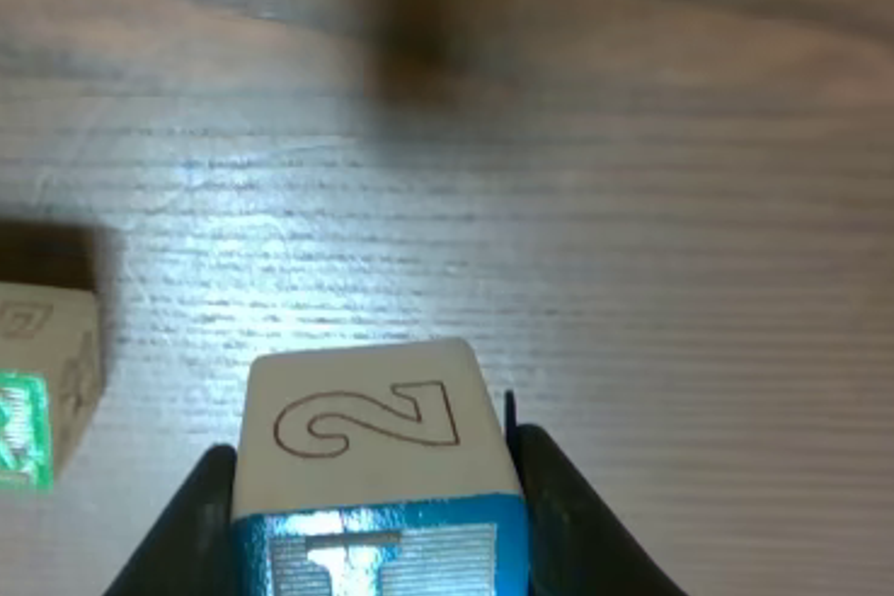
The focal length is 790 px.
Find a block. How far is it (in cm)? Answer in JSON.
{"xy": [381, 529], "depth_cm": 7.6}
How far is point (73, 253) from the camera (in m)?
0.163
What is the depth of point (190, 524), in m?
0.074
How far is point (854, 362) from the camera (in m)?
0.169
